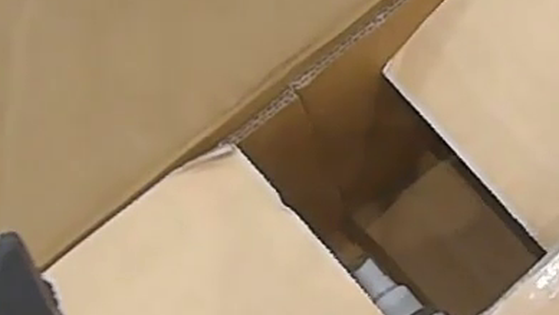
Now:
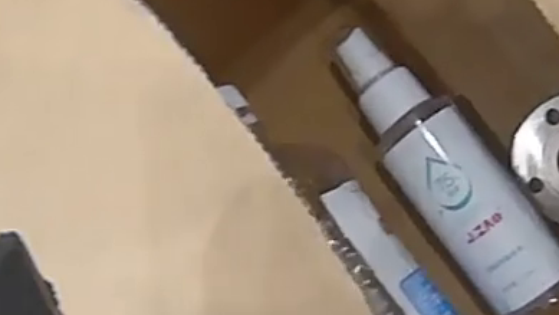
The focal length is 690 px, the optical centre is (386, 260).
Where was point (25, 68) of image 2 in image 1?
[198, 238]
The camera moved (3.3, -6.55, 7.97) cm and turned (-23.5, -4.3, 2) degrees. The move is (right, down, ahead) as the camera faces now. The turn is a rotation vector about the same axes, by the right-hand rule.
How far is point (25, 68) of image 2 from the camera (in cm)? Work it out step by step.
Match in image 1: (198, 238)
Lens distortion: too large to triangulate
Depth by eye ~ 16.4 cm
